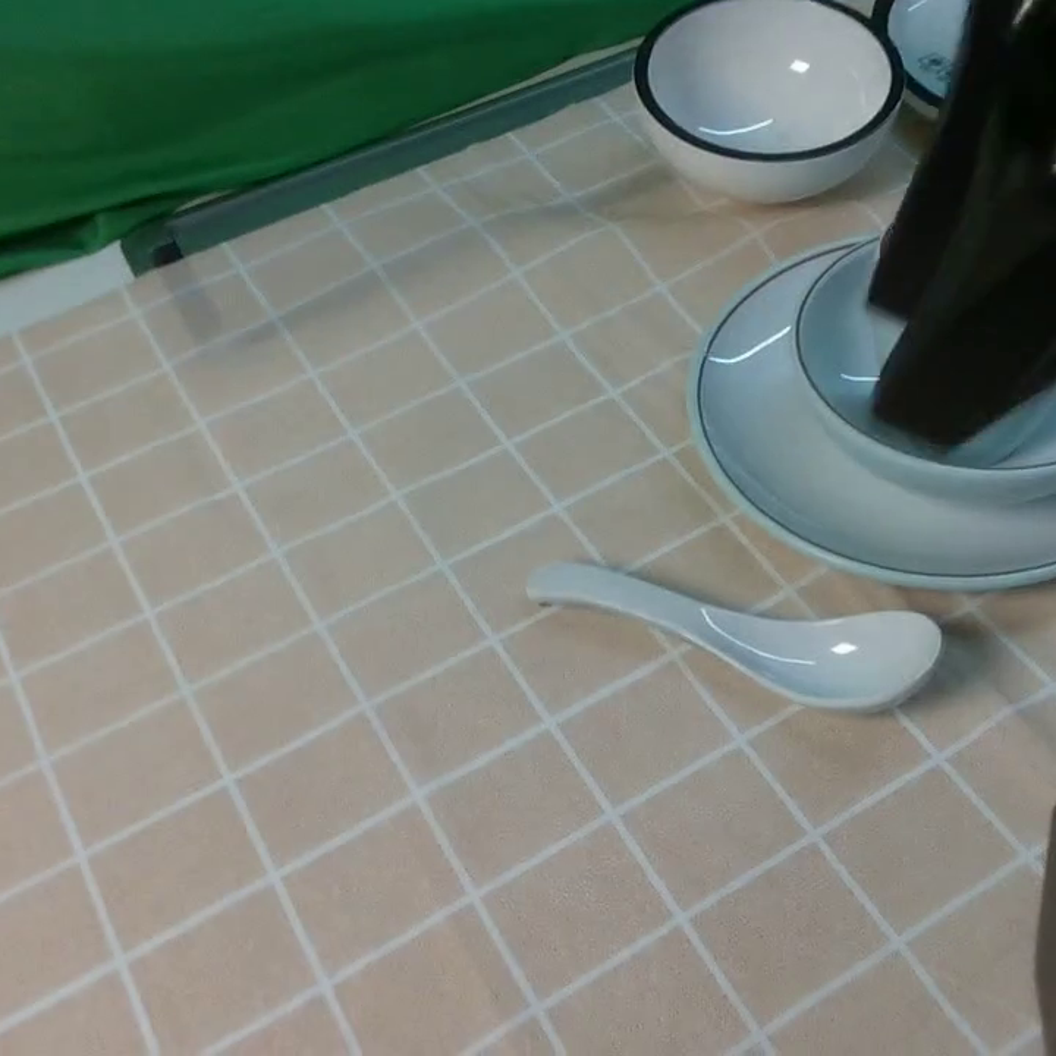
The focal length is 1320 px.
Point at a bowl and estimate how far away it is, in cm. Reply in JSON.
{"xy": [766, 75], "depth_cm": 58.9}
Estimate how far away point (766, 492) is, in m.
0.463
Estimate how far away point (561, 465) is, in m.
0.497
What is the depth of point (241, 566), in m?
0.475
